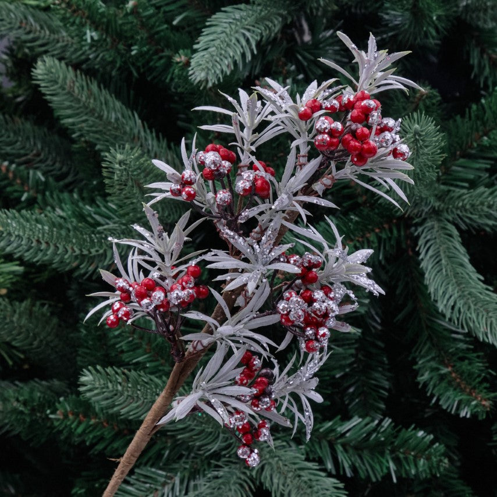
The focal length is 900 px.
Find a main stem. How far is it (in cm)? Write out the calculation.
Position in the image: (172, 389)
Endpoints: (102, 496), (295, 210)
Size in pixels = sqrt((295 - 102)**2 + (496 - 210)**2) = 345 px
Actual size ~ 28.1 cm
Depth = focal length * actual size / size in pixels = 900 * 28.1 / 345 = 73.3 cm
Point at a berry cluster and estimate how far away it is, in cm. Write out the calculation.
Position in the image: (355, 127)
Endpoints: (302, 109), (408, 147)
Size in pixels = sqrt((408 - 302)**2 + (147 - 109)**2) = 113 px
Actual size ~ 8.1 cm
Depth = focal length * actual size / size in pixels = 900 * 8.1 / 113 = 64.5 cm
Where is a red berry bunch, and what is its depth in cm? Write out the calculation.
Position in the image: (155, 294)
Endpoints: (112, 306), (204, 285)
Size in pixels = sqrt((204 - 112)**2 + (306 - 285)**2) = 94 px
Actual size ~ 7.1 cm
Depth = focal length * actual size / size in pixels = 900 * 7.1 / 94 = 68.0 cm
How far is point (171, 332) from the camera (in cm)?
69.2
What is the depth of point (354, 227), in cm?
94.3
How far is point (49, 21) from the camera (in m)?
1.061
